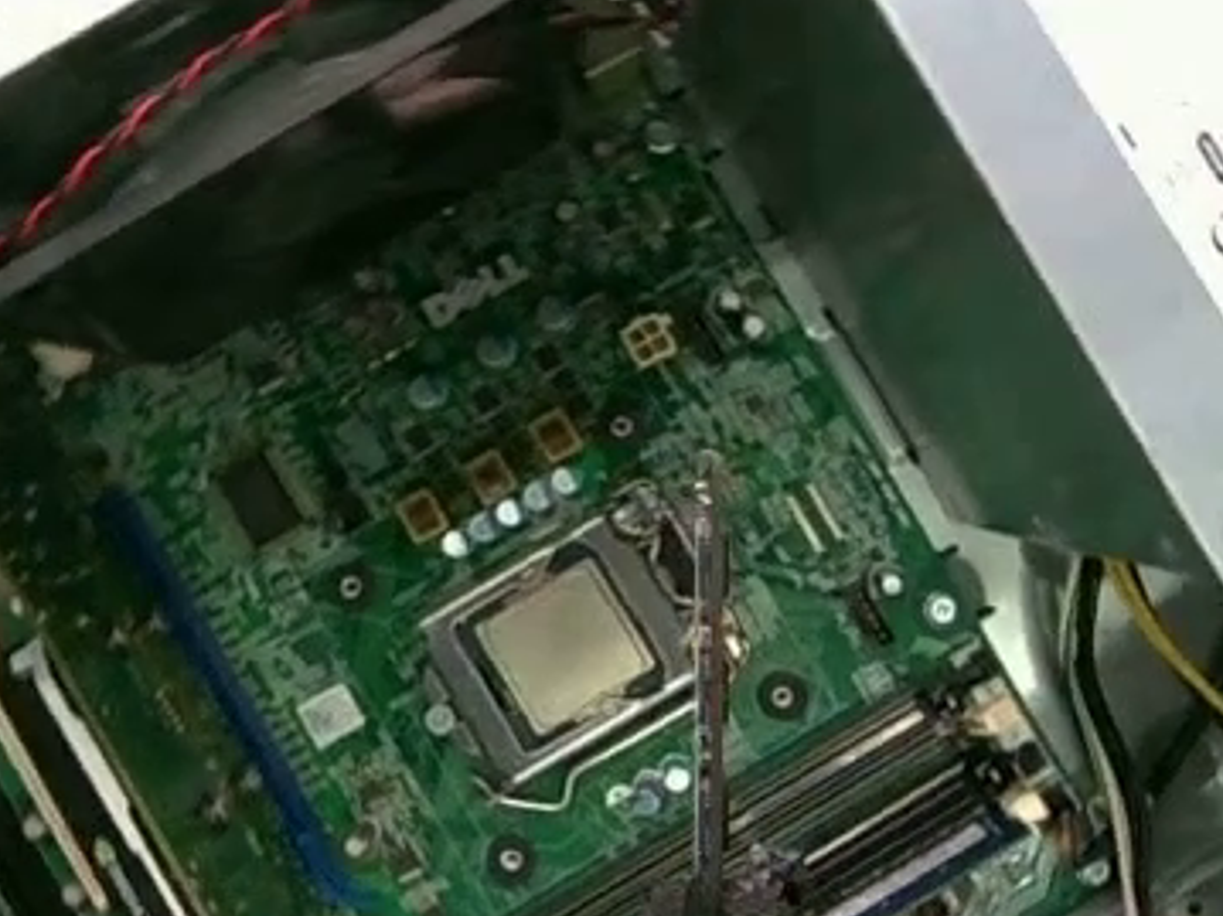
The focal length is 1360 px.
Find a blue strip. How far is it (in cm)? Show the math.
Pixel: (117, 509)
Endpoints: (106, 490), (352, 906)
Span in the image = √((352 - 106)² + (906 - 490)²) = 483 px
Real span ≈ 11.5 cm
Depth = focal length · real span / span in the image = 1360 · 11.5 / 483 = 32.4 cm
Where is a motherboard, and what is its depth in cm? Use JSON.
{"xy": [253, 669], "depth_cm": 32.3}
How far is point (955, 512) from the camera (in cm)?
32.4
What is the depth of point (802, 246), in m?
0.327
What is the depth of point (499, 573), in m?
0.320
